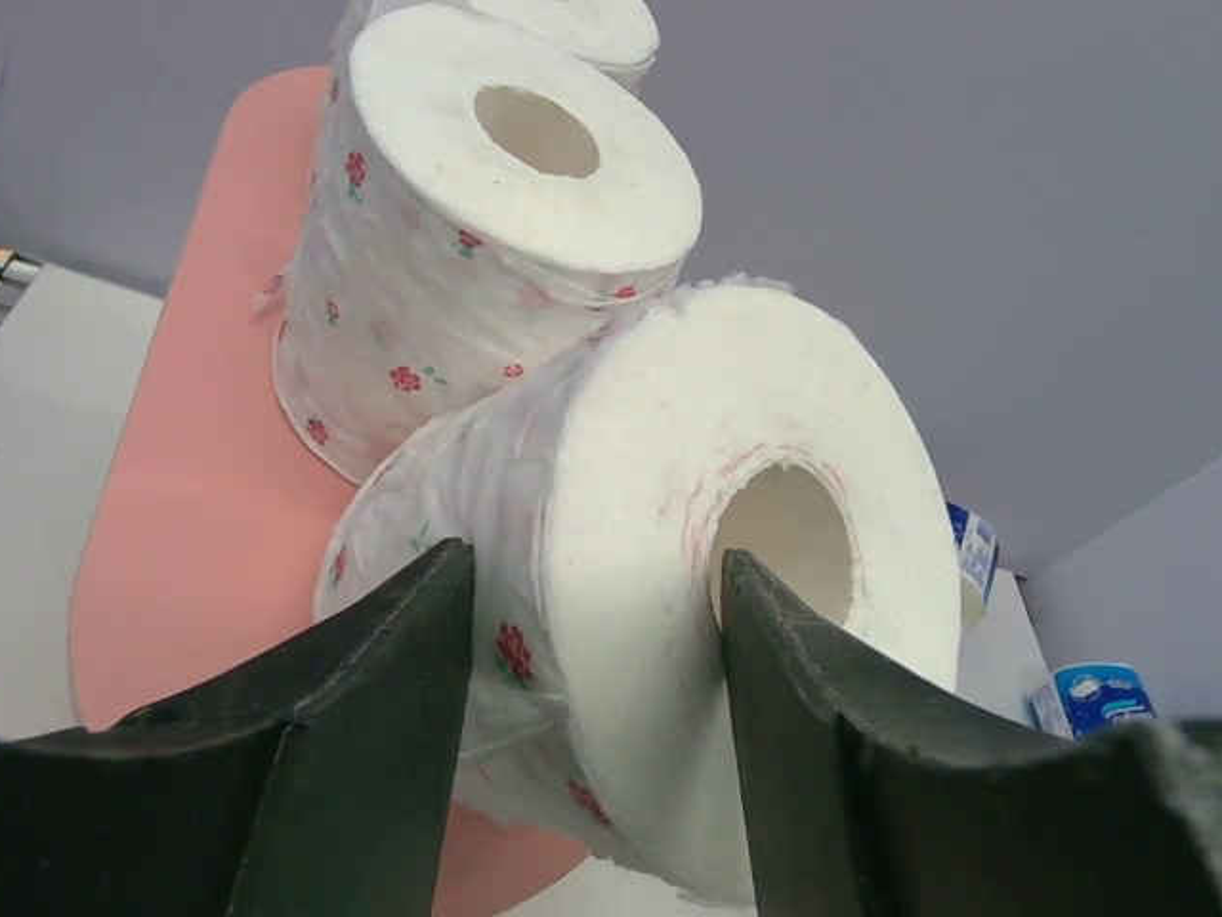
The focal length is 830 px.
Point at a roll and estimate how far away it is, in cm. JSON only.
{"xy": [503, 218], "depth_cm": 19.8}
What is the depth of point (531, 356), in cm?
22.4
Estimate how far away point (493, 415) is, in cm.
15.6
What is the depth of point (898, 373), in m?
0.809
